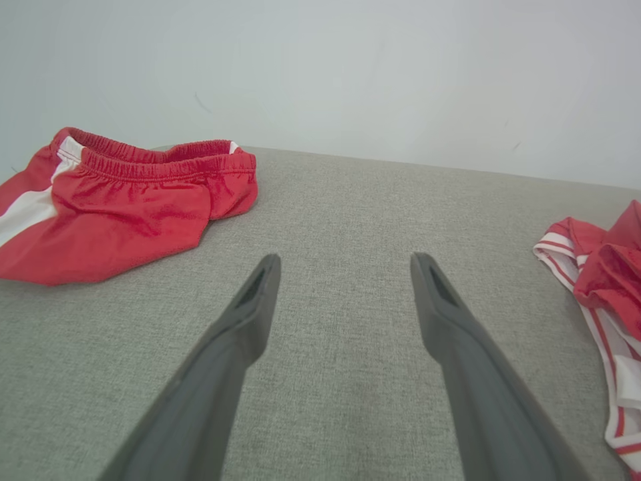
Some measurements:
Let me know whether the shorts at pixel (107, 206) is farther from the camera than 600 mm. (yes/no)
No
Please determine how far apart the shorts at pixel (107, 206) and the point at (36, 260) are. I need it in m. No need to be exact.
~0.06 m
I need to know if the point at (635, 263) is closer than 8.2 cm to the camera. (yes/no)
No
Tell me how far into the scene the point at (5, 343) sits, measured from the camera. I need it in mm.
~196 mm
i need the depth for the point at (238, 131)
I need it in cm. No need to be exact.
~63 cm
